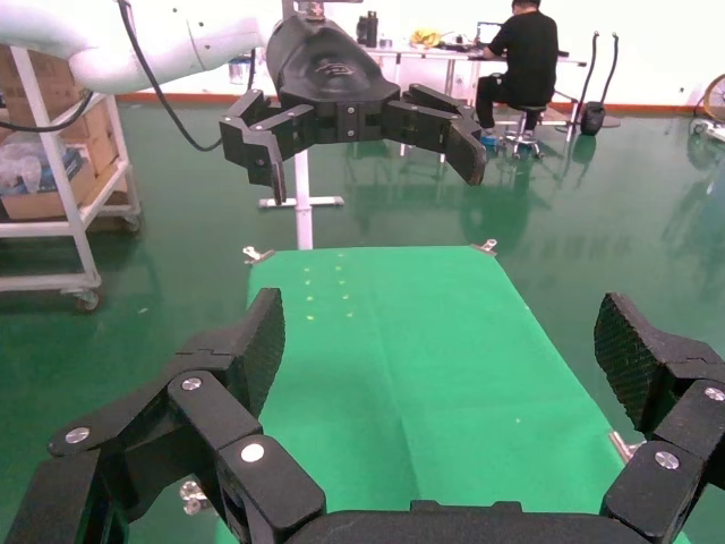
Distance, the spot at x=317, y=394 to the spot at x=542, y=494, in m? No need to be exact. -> 0.39 meters
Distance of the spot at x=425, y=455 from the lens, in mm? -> 727 millimeters
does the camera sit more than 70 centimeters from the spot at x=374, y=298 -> Yes
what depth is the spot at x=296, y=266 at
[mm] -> 1204 millimeters
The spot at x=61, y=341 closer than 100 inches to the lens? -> Yes
